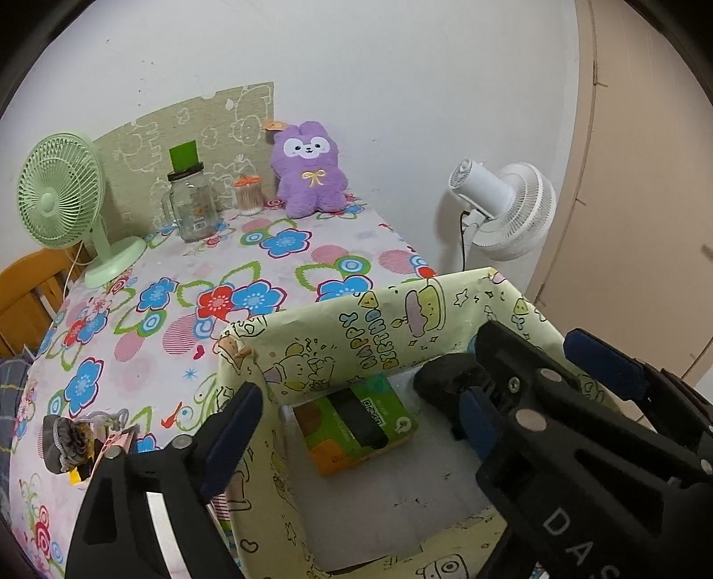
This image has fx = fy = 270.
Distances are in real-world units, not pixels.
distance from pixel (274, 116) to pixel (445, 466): 25.4 inches
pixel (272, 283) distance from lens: 13.2 inches
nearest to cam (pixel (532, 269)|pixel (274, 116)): pixel (274, 116)
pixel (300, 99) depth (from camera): 17.6 inches
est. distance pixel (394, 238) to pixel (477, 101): 22.1 inches
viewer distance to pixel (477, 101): 21.5 inches
